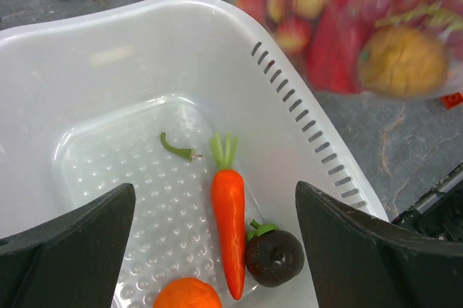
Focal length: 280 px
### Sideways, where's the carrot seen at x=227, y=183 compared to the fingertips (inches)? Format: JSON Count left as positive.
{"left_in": -0.6}

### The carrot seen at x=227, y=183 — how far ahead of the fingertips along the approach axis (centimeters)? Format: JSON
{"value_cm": 10.1}

